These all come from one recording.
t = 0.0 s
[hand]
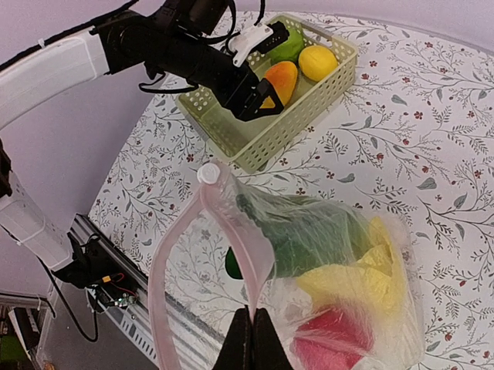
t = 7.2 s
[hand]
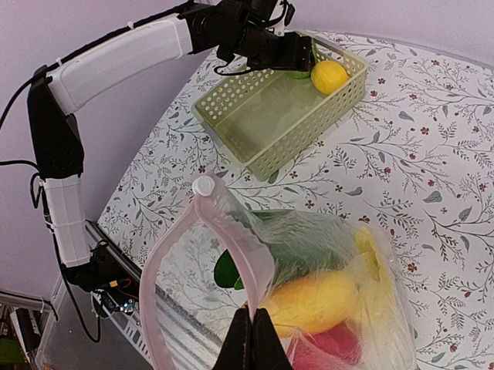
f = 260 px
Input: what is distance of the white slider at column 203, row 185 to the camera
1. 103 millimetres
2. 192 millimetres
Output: 2
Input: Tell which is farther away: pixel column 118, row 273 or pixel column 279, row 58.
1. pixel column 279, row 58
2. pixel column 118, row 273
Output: 2
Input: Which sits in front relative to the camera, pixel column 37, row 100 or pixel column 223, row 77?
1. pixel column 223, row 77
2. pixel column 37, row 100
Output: 2
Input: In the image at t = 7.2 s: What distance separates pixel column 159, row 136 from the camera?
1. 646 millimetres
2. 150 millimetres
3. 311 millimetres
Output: 1
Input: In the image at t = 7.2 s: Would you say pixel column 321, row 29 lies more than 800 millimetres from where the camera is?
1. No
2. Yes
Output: 1
